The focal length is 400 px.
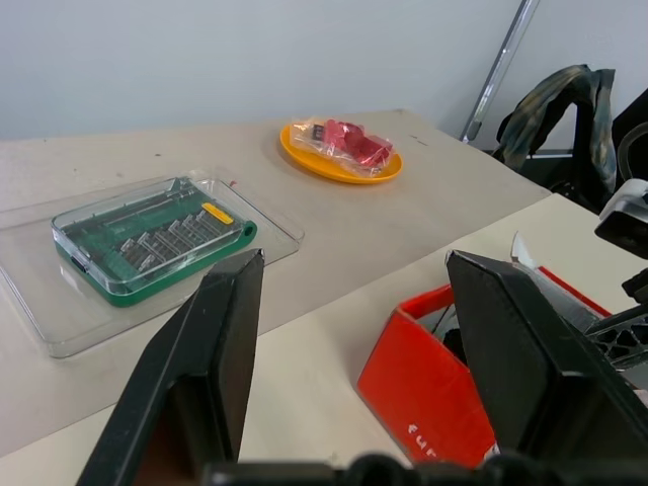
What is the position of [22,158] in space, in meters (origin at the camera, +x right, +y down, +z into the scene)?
(-0.324, -0.092, 0.429)

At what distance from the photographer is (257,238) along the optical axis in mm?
406

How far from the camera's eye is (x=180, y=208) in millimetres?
377

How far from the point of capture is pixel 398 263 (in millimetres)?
428

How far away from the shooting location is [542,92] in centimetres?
106.3

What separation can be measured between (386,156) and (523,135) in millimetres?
736

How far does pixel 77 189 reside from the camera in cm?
40.7

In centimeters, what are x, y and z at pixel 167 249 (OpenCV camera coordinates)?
(-12.7, 0.5, 32.9)

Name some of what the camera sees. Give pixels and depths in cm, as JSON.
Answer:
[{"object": "tray", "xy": [142, 243], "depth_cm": 32.8}]

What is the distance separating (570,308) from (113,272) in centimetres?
32.7

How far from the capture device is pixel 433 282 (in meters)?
0.41

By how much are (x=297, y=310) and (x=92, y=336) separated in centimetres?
15.5

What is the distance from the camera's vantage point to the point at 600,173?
3.306 ft

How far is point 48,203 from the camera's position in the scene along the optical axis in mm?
379

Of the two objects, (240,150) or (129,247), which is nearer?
(129,247)

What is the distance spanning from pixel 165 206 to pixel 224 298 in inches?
13.15

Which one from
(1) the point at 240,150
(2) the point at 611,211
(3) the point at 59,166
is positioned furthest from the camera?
(1) the point at 240,150

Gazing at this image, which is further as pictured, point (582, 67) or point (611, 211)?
point (582, 67)
